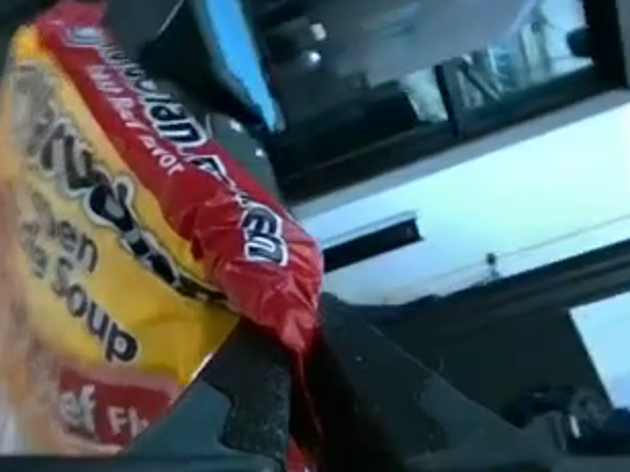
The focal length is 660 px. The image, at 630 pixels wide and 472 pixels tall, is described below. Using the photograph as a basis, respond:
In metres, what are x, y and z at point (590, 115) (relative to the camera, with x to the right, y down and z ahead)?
(1.307, -0.586, 3.343)

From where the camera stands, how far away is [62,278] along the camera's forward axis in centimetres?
13.0

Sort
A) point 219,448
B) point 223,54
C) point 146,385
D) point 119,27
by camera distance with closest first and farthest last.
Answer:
point 219,448
point 146,385
point 119,27
point 223,54

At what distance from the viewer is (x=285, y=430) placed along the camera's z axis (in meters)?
0.066

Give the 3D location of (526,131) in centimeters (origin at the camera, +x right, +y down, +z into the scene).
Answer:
(103.6, -52.3, 342.4)

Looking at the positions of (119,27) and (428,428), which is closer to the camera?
(428,428)

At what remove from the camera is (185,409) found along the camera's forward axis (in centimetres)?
6.7

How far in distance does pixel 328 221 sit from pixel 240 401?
3.324 metres

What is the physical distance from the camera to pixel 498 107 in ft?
11.842

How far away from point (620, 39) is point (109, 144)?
375.8cm

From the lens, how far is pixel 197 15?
2.842 feet

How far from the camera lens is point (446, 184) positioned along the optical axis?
328.2cm

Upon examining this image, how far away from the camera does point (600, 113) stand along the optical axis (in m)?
3.336

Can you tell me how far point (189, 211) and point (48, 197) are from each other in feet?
0.138

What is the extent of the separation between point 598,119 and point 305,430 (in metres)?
3.520

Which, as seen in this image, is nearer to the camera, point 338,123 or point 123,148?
point 123,148

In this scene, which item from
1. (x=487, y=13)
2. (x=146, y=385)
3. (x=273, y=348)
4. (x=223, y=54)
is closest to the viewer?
(x=273, y=348)

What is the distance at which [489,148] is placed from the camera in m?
3.365

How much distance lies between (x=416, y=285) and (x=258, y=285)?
3231mm

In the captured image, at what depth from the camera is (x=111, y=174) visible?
123 mm

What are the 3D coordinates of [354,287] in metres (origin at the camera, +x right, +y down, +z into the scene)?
(0.181, 0.245, 3.299)

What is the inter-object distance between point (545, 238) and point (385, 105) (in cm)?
113.9

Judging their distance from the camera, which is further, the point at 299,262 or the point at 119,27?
the point at 119,27
